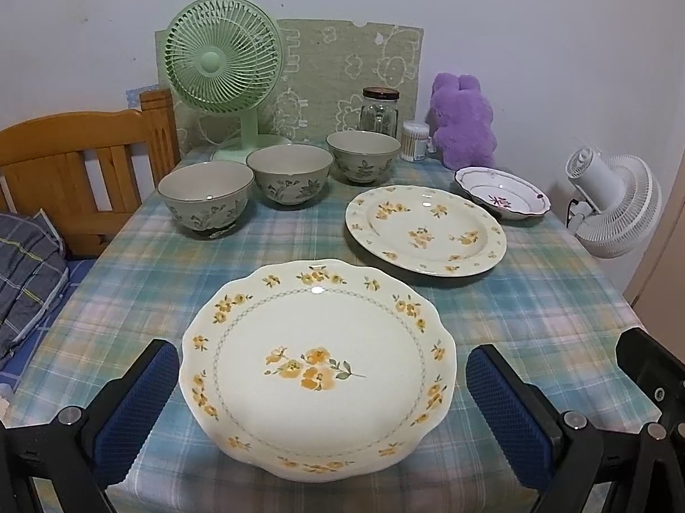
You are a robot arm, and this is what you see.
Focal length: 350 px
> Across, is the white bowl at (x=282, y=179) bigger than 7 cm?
Yes
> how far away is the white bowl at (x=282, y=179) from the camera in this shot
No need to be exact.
~44 cm
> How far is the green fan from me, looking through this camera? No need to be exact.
~46 cm
